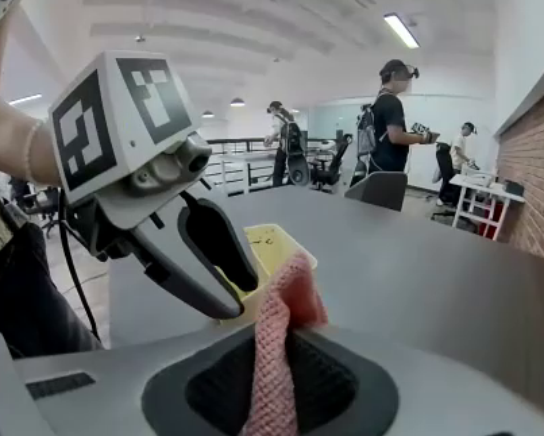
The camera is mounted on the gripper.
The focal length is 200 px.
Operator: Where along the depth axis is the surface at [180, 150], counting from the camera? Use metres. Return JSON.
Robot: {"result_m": 0.129}
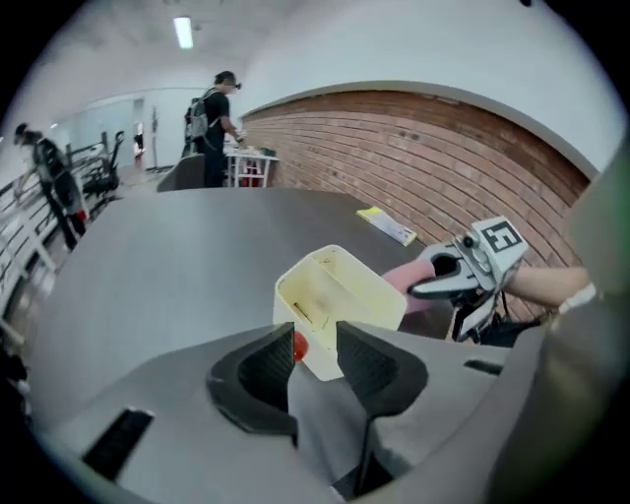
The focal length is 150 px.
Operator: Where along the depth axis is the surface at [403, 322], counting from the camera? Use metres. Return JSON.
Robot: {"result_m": 0.256}
